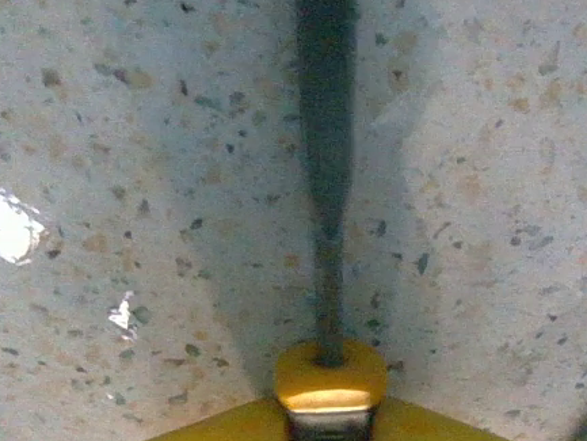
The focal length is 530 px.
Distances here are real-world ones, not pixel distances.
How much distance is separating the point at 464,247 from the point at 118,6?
5.8 centimetres

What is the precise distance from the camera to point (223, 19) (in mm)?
66

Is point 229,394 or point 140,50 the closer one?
point 140,50

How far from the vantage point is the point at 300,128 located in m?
0.072

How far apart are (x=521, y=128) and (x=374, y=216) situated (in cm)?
2.4

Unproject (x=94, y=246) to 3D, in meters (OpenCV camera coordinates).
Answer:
(-0.028, 0.004, 0.077)

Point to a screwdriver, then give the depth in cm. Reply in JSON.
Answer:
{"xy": [324, 136], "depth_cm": 7.2}

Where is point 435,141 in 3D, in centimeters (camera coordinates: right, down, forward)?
(2.0, -1.1, 7.3)

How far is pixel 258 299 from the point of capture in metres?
0.081

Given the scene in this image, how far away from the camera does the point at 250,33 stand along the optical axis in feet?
0.220

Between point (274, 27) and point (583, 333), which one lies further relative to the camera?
point (583, 333)

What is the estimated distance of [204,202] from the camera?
0.075 meters

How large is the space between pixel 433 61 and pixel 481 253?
0.030 meters

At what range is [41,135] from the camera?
0.070m

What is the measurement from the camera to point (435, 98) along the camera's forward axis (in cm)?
7.1

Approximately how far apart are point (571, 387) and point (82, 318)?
0.084m

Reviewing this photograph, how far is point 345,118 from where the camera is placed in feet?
0.235
